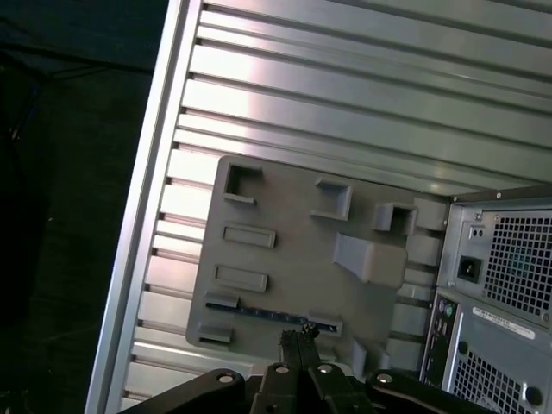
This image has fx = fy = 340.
As the crow flies, the surface at [354, 353] to the surface at [346, 286] is 6.8 centimeters.
As the crow flies, the surface at [132, 211] to the surface at [116, 49] is 109.8 centimeters.
As the crow flies, the surface at [146, 329] to the surface at [197, 203] is 15.0 centimeters.
Looking through the camera, the surface at [346, 286] is about 37.1 centimeters away.
In this image, the depth of the surface at [197, 203] is roughly 37.7 centimeters.
From the lens, the surface at [354, 353] is about 35.6 centimeters away.
Out of the surface at [146, 329] and the surface at [115, 187], closest to the camera is the surface at [146, 329].
